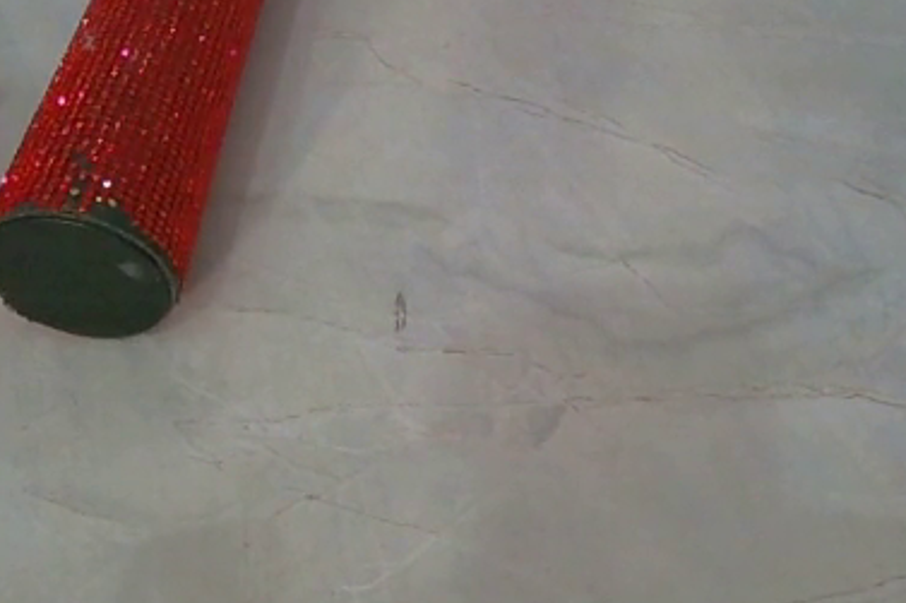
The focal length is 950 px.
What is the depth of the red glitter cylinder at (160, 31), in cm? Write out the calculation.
Real size ~ 3.6 cm
Opposite edges: (88, 5), (246, 62)
Size in pixels = sqrt((246 - 88)**2 + (62 - 5)**2) = 168 px
Distance = focal length * real size / size in pixels = 950 * 3.6 / 168 = 20.4 cm
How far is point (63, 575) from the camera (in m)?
0.16
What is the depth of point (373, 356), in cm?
19.5
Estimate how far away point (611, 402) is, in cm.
18.8
